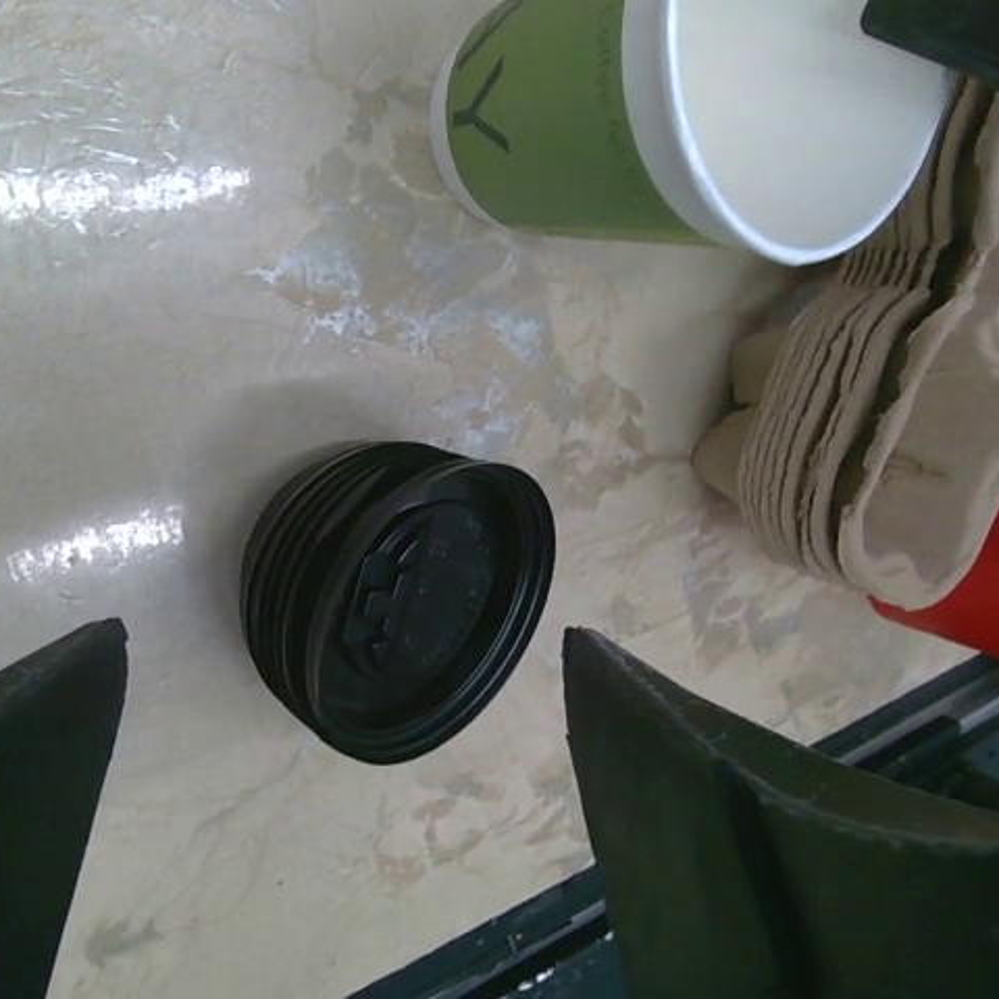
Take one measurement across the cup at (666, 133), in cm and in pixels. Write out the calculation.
Real size ~ 12.9 cm
Edges: (431, 133), (933, 133)
Size in pixels = 933 - 431 = 502 px
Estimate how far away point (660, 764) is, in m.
0.098
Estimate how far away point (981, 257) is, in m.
0.254
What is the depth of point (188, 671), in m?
0.248
